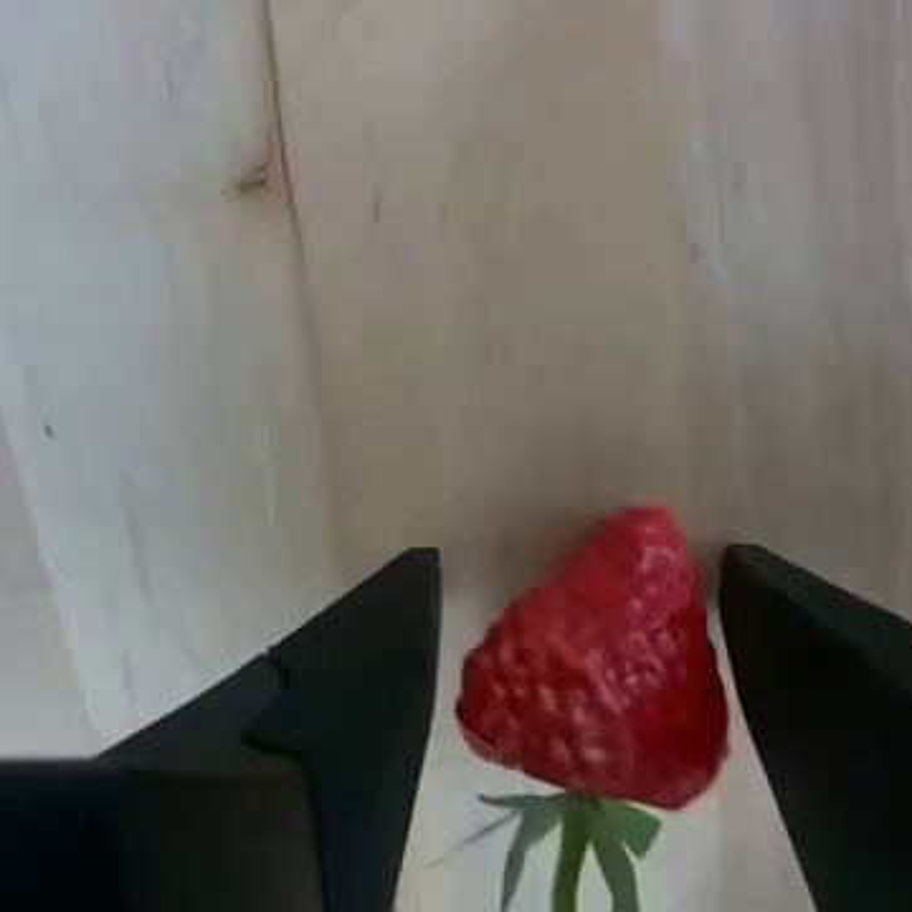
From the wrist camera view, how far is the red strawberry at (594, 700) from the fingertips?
About 2.2 centimetres straight-line.
